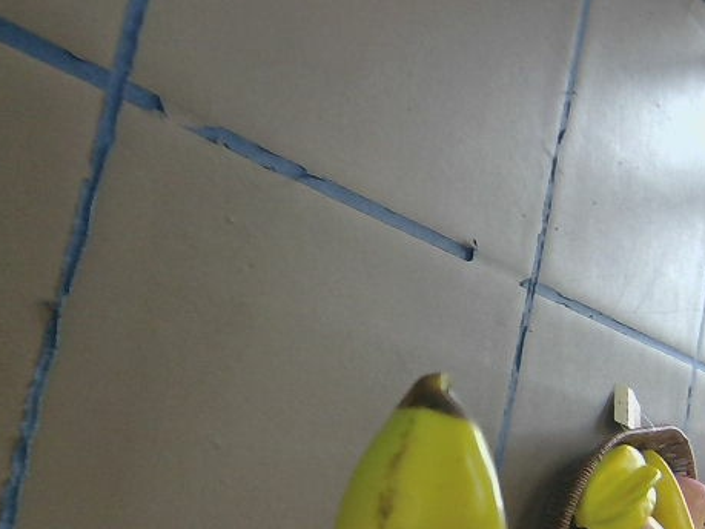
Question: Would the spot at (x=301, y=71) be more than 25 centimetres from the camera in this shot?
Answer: yes

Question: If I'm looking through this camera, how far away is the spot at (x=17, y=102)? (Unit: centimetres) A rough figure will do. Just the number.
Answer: 32

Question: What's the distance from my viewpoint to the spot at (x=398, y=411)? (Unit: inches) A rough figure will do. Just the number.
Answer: 5

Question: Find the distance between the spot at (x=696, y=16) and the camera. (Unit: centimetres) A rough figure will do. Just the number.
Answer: 84

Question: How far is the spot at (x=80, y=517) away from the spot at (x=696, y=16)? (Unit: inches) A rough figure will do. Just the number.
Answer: 33

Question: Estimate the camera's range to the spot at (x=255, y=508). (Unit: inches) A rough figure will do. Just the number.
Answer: 17

